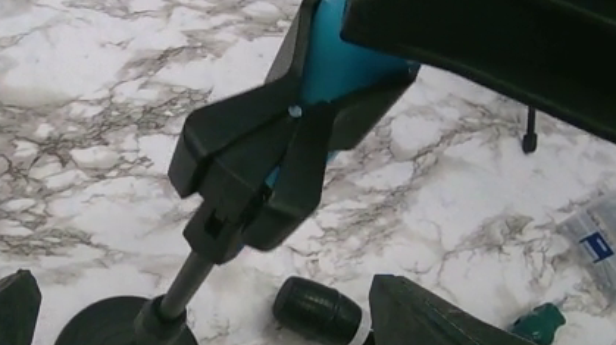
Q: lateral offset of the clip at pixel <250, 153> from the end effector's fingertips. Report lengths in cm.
Just about 1.1cm right.
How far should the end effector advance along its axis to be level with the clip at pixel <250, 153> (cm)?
The clip at pixel <250, 153>: 2.6cm.
